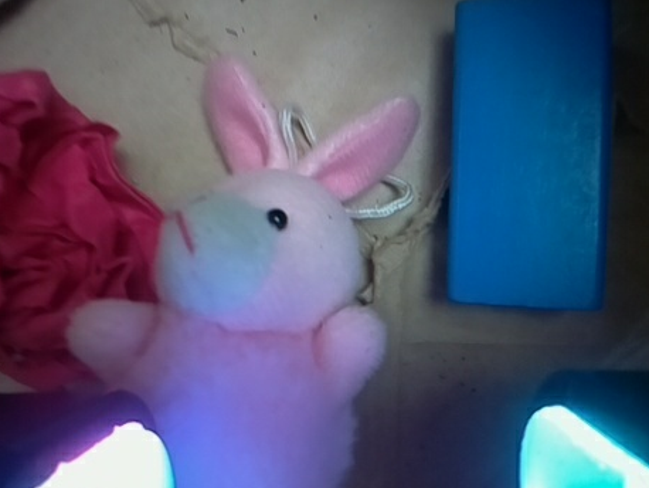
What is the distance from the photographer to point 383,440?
0.117 m

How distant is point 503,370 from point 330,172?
6.4cm

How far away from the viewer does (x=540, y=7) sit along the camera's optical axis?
0.095 metres

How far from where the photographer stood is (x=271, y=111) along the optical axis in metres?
0.107

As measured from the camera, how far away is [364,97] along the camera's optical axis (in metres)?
0.113

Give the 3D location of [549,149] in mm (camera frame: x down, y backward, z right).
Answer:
(-20, -96, 47)

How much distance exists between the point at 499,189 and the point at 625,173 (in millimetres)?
37

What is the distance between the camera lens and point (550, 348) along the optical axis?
0.365ft

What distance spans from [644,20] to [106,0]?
0.127 m

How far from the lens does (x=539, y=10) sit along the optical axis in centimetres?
9.6

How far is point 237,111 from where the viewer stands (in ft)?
0.351

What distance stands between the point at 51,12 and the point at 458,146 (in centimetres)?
9.8

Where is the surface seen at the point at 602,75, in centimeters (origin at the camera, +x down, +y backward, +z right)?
(-3.4, -9.3, 5.7)

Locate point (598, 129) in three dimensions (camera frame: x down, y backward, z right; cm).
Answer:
(-2.3, -9.3, 5.6)

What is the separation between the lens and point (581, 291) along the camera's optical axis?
0.095 m

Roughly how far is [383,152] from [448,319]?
4.4 cm

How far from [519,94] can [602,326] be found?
5.9 centimetres

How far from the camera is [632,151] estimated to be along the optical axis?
10.9 cm
